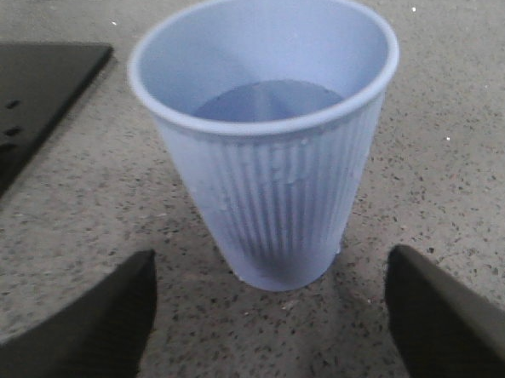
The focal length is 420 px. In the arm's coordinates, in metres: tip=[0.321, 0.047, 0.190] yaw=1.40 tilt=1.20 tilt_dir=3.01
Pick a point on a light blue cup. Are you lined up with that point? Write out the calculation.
Light blue cup: pixel (271, 186)
Where the gripper would land if it went straight down: (296, 373)
Error right in the picture ≈ 0.001 m
Error up in the picture ≈ 0.018 m
Picture right, in the arm's axes = (cos(yaw), sin(yaw)) = (cos(1.40), sin(1.40)) = (0.170, 0.985)
Picture up, in the arm's axes = (-sin(yaw), cos(yaw)) = (-0.985, 0.170)
Move = error right * picture right + error up * picture up = 0.001 * (0.170, 0.985) + 0.018 * (-0.985, 0.170) = (-0.018, 0.004) m
New position = tip + move = (0.321, 0.047) + (-0.018, 0.004) = (0.303, 0.051) m
Length of the move = sqrt((-0.018)^2 + 0.004^2) = 0.018 m
Lined up (within 0.02 m)? 0.018 < 0.02, so yes
